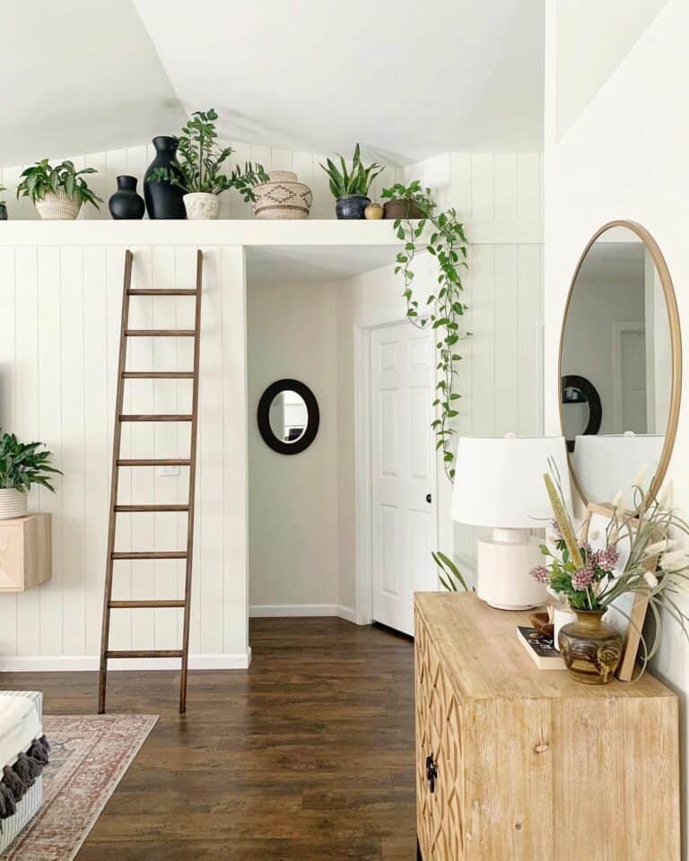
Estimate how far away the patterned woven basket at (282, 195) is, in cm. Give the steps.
Edge pixels: (254, 195), (312, 195)
Real span ≈ 32.7 cm
Span in the image = 312 − 254 = 58 px
Focal length ≈ 690 px
Depth = focal length × real span ÷ span in the image = 690 × 32.7 ÷ 58 = 389.0 cm
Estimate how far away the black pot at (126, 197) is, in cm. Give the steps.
Edge pixels: (126, 175), (126, 220)
Real span ≈ 25.4 cm
Span in the image = 220 − 175 = 45 px
Depth = focal length × real span ÷ span in the image = 690 × 25.4 ÷ 45 = 389.5 cm
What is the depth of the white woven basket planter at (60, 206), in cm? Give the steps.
Edge pixels: (34, 206), (81, 205)
Real span ≈ 26.0 cm
Span in the image = √((81 − 34)² + (206 − 205)²) = 47 px
Depth = focal length × real span ÷ span in the image = 690 × 26.0 ÷ 47 = 381.7 cm
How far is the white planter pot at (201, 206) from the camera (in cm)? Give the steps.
Edge pixels: (183, 205), (219, 205)
Real span ≈ 19.8 cm
Span in the image = 219 − 183 = 36 px
Depth = focal length × real span ÷ span in the image = 690 × 19.8 ÷ 36 = 379.5 cm
